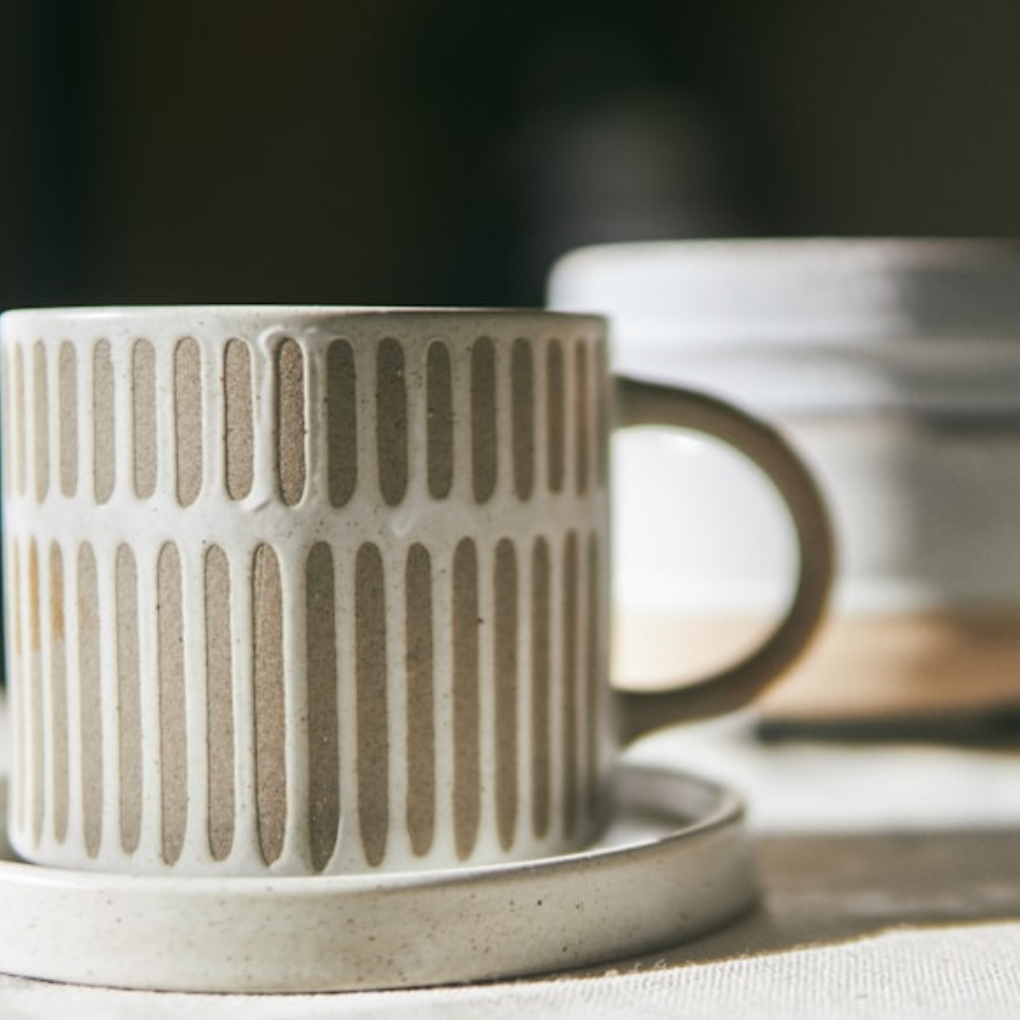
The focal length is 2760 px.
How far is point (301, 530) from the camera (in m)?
0.38
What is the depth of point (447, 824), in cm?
39.0
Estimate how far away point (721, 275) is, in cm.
57.3
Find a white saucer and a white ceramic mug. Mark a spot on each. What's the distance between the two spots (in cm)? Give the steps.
White saucer: pixel (322, 919), depth ≈ 37.0 cm
White ceramic mug: pixel (333, 586), depth ≈ 38.3 cm
Gap across the image ≈ 4.4 cm
Depth gap = 38.3 − 37.0 = 1.3 cm
Total distance = √(gap across the image² + depth gap²) = √(4.4² + 1.3²) = 4.6 cm
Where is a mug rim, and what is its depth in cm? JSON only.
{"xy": [286, 315], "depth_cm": 37.8}
